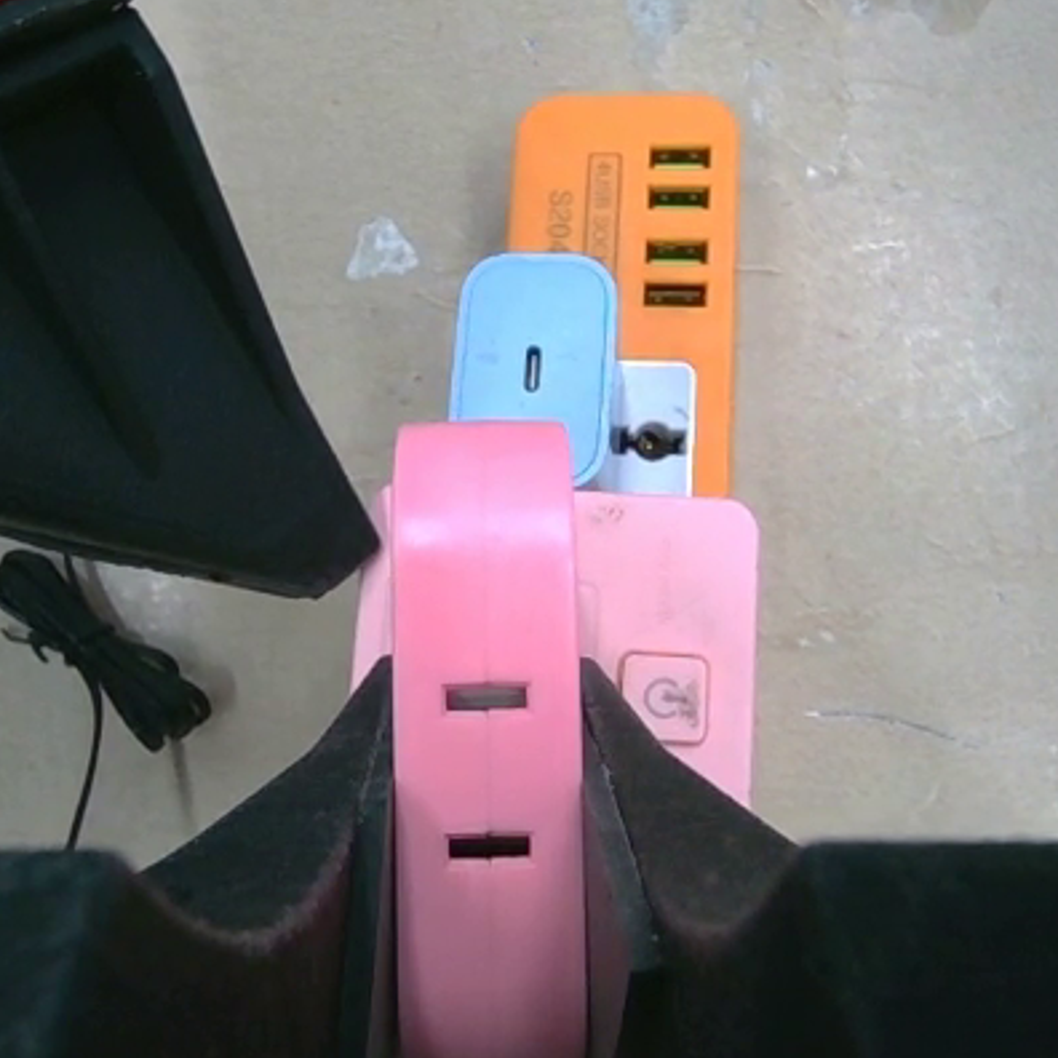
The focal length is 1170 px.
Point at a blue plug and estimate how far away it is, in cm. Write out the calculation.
Pixel: (535, 343)
Edges: (456, 360), (613, 372)
Size in pixels = sqrt((613 - 456)^2 + (372 - 360)^2) = 157 px
Actual size ≈ 2.7 cm
Depth = focal length * actual size / size in pixels = 1170 * 2.7 / 157 = 20.1 cm
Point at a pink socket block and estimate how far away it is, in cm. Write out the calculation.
Pixel: (479, 519)
Edges: (397, 763), (579, 758)
Size in pixels = sqrt((579 - 397)^2 + (763 - 758)^2) = 182 px
Actual size ≈ 1.6 cm
Depth = focal length * actual size / size in pixels = 1170 * 1.6 / 182 = 10.3 cm
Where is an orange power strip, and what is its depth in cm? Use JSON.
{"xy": [629, 158], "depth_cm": 24.9}
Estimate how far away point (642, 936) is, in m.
0.075
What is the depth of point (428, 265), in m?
0.282
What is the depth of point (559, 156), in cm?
25.1
